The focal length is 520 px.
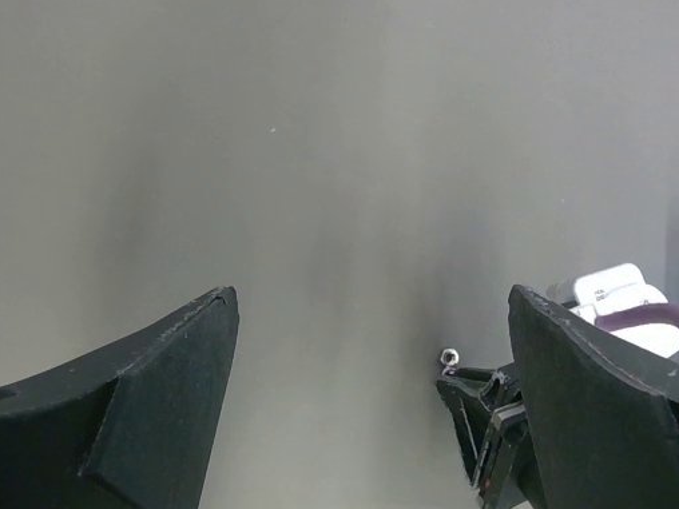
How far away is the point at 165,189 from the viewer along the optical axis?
0.35m

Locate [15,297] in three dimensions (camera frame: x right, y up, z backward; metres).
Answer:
(-0.191, -0.025, -0.317)

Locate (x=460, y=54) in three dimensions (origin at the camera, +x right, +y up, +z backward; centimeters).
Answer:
(10.0, 16.5, -41.8)

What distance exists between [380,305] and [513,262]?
0.12 meters

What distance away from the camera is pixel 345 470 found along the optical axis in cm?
35.9

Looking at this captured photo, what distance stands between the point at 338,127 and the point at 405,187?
0.220 ft

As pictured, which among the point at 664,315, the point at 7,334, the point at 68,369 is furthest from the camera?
the point at 7,334

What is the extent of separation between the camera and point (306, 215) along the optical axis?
370mm

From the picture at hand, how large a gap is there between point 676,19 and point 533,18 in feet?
0.57

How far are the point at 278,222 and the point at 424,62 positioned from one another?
0.18m

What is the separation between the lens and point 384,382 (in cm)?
37.3

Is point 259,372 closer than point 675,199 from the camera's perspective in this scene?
Yes

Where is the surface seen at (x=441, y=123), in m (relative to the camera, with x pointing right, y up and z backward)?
(0.081, 0.104, -0.407)

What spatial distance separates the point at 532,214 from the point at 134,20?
1.084ft

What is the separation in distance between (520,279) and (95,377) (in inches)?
14.70

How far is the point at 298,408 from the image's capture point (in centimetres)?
35.5

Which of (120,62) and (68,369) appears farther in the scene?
(120,62)

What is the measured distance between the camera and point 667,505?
6.8 cm

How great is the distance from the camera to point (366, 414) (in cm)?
36.7

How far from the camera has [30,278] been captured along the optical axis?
321 millimetres

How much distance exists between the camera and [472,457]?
1.079ft

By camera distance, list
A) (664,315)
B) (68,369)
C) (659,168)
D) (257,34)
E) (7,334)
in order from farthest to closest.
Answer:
(659,168)
(257,34)
(7,334)
(664,315)
(68,369)

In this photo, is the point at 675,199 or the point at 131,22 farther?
the point at 675,199
